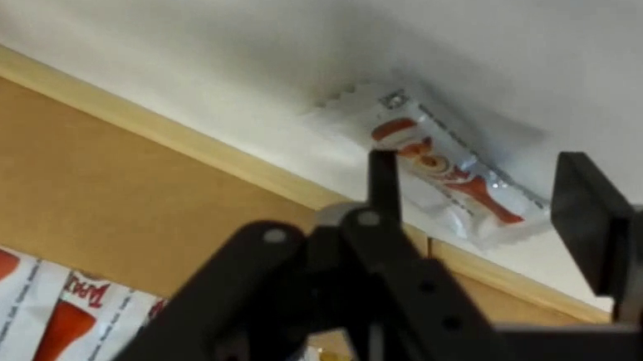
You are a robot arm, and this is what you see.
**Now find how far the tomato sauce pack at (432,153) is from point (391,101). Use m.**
0.024 m

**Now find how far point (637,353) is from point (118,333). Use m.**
0.122 m

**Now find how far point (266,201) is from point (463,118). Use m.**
0.065 m

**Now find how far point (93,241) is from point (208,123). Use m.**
0.045 m

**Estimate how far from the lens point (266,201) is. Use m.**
0.188 m

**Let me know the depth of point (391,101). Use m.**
0.164 m

